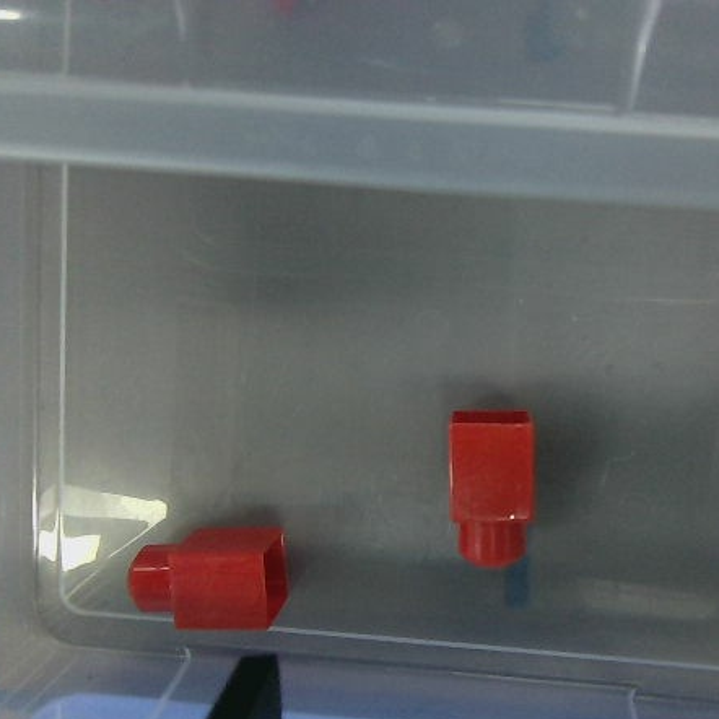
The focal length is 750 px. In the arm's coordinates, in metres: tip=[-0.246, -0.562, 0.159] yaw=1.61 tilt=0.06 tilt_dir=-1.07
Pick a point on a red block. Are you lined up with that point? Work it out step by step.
Red block: at (490, 443)
Where the gripper would land: (504, 510)
Offset right in the image ≈ -0.005 m
Offset up in the image ≈ 0.025 m
Image right, in the arm's axes = (cos(yaw), sin(yaw)) = (cos(1.61), sin(1.61)) = (-0.039, 0.999)
Image up, in the arm's axes = (-sin(yaw), cos(yaw)) = (-0.999, -0.039)
Move = offset right × image right + offset up × image up = -0.005 × (-0.039, 0.999) + 0.025 × (-0.999, -0.039) = (-0.025, -0.006) m
Goal = tip + move = (-0.246, -0.562) + (-0.025, -0.006) = (-0.271, -0.568) m
Length of the move = √((-0.025)² + (-0.006)²) = 0.026 m
Lined up (within 0.02 m)? 0.026 ≥ 0.02, so no
